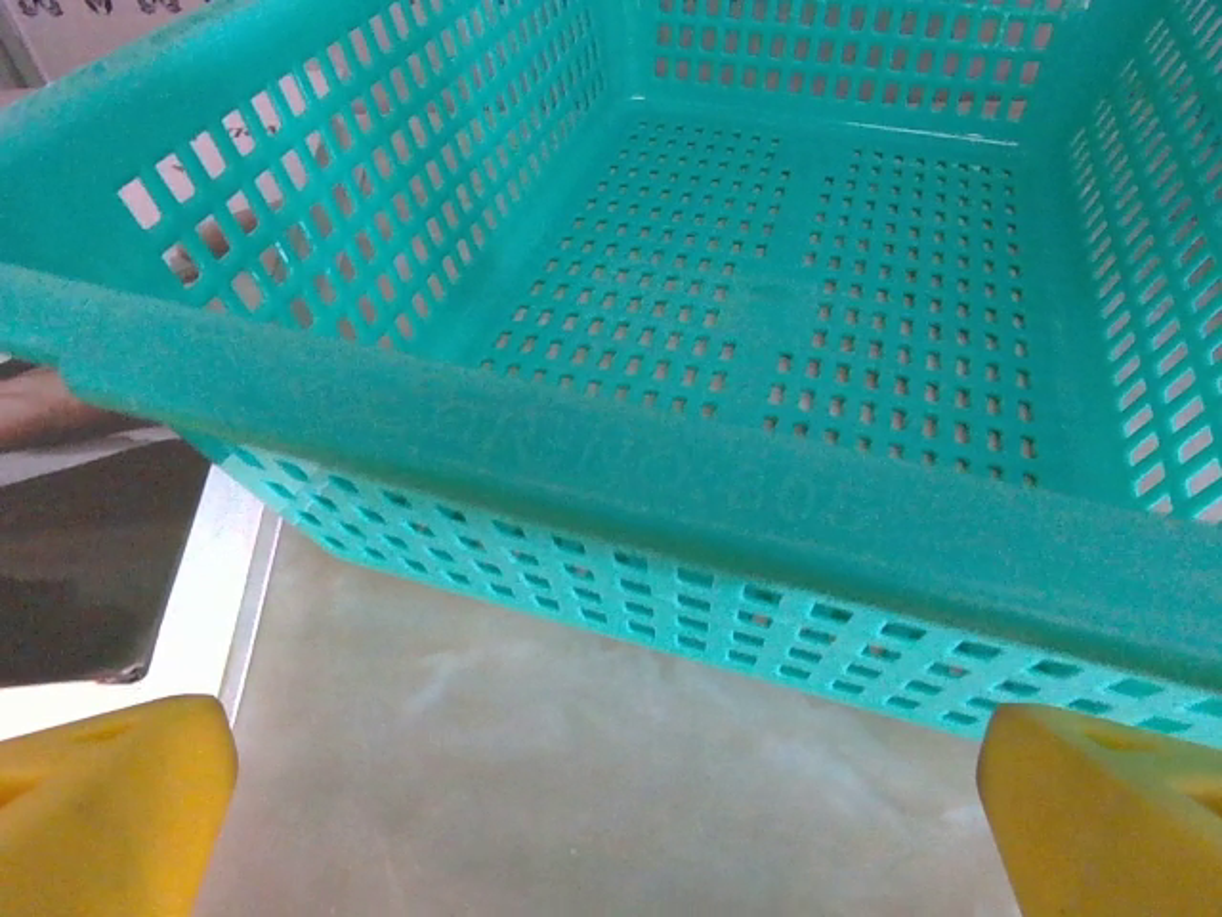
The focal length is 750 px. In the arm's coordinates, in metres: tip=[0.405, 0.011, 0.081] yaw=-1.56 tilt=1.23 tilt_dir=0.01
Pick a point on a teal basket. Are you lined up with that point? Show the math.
Teal basket: at (770, 339)
Where the gripper would land, going straight down: (599, 893)
Error right in the picture ≈ 0.055 m
Error up in the picture ≈ 0.160 m
Picture right, in the arm's axes = (cos(yaw), sin(yaw)) = (cos(-1.56), sin(-1.56)) = (0.011, -1.000)
Picture up, in the arm's axes = (-sin(yaw), cos(yaw)) = (1.000, 0.011)
Move = error right * picture right + error up * picture up = 0.055 * (0.011, -1.000) + 0.160 * (1.000, 0.011) = (0.161, -0.053) m
New position = tip + move = (0.405, 0.011) + (0.161, -0.053) = (0.566, -0.042) m
Length of the move = sqrt(0.161^2 + (-0.053)^2) = 0.169 m
Lined up (within 0.02 m)? 0.169 >= 0.02, so no
